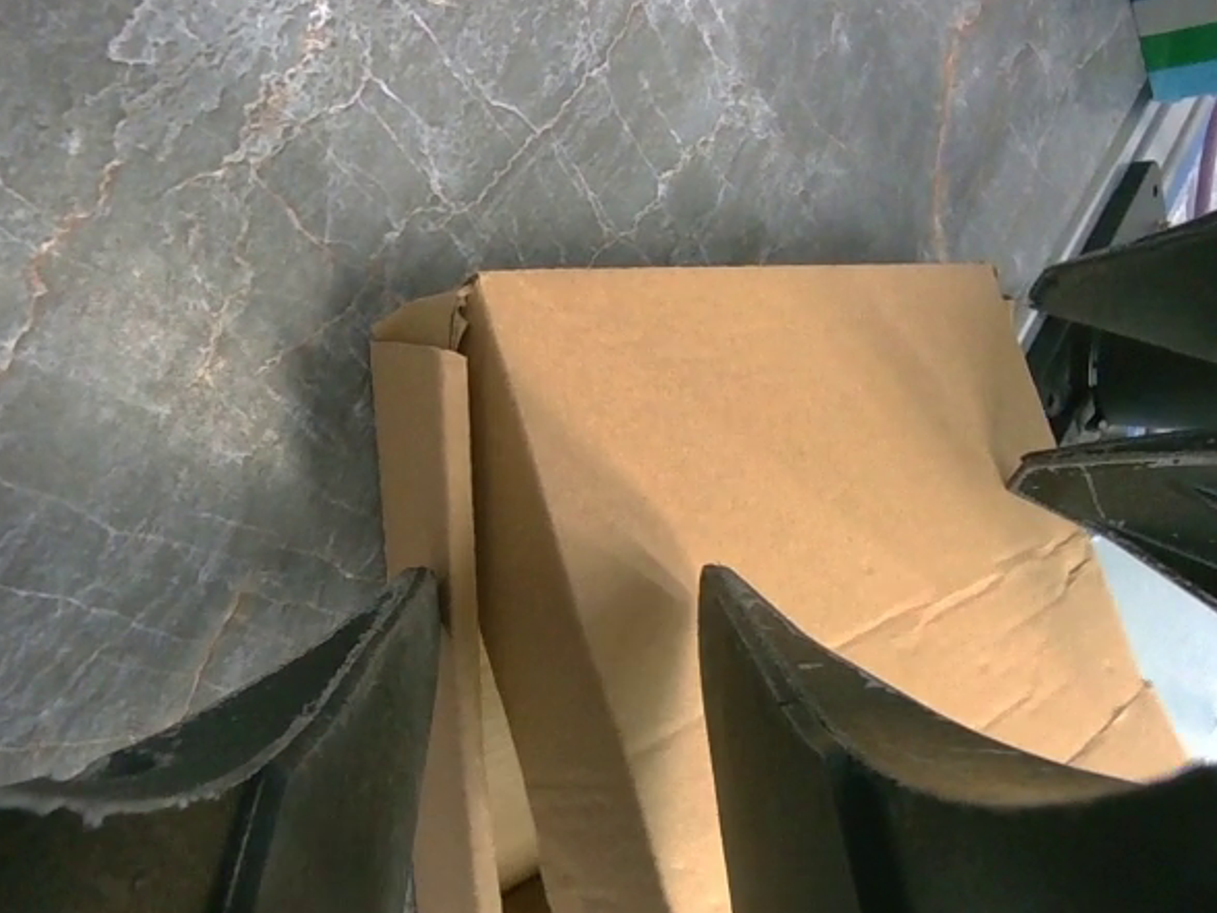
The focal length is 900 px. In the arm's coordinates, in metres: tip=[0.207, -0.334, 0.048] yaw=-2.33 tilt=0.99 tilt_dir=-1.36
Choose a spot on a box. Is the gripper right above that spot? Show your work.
Box: at (762, 448)
Where the gripper would land: (565, 582)
Gap right in the picture: about 0.048 m
Gap up in the picture: about 0.019 m
Picture right, in the arm's axes = (cos(yaw), sin(yaw)) = (cos(-2.33), sin(-2.33)) = (-0.688, -0.725)
Picture up, in the arm's axes = (-sin(yaw), cos(yaw)) = (0.725, -0.688)
Move = gap right * picture right + gap up * picture up = 0.048 * (-0.688, -0.725) + 0.019 * (0.725, -0.688) = (-0.019, -0.048) m
Target = tip + move = (0.207, -0.334) + (-0.019, -0.048) = (0.188, -0.382) m
Length of the move = sqrt((-0.019)^2 + (-0.048)^2) = 0.052 m
Lined up (within 0.02 m)? 0.052 >= 0.02, so no
